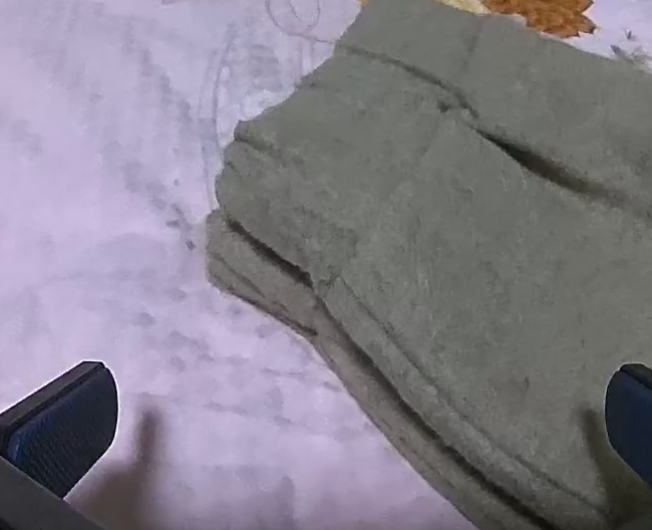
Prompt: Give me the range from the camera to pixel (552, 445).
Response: 16.3 cm

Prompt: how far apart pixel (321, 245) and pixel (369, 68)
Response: 8.2 cm

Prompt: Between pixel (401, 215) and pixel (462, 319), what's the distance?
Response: 2.8 cm

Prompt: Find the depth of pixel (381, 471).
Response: 17.4 cm

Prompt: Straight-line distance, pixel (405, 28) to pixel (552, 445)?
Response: 14.9 cm

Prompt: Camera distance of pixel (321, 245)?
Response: 16.8 cm

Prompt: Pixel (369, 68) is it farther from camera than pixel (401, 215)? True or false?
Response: True

